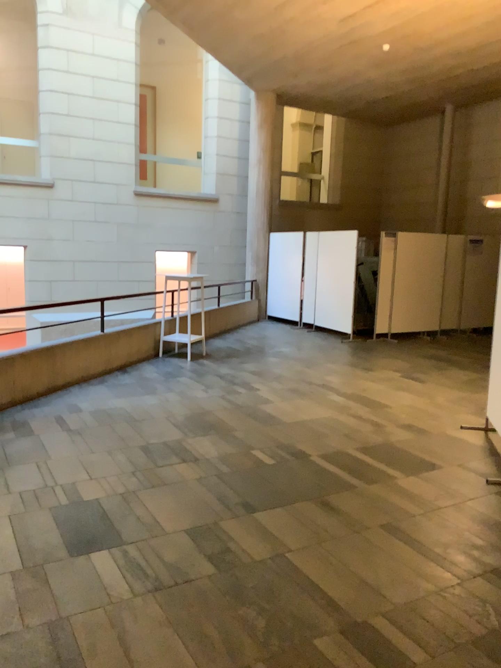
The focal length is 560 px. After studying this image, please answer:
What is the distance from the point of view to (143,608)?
241 centimetres

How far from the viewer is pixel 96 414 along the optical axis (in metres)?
4.97

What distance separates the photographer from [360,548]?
9.70ft

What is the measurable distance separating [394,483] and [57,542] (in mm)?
2183

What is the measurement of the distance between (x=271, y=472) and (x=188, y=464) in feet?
1.99

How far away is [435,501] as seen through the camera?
3.54 meters

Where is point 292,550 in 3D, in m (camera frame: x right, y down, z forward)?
(0.22, 1.17, 2.90)

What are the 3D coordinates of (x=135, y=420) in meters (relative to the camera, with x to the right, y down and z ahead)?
(-1.00, 0.82, 4.90)

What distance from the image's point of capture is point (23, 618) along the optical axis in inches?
91.1

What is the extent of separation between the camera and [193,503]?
11.2 ft

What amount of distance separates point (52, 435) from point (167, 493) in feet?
4.55

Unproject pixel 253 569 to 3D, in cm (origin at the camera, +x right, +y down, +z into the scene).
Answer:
(2, 119, 273)

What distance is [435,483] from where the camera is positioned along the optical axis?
12.5 feet

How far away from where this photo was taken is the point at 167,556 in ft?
9.25

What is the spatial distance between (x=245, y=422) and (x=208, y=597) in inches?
98.5

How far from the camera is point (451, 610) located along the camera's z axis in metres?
2.47
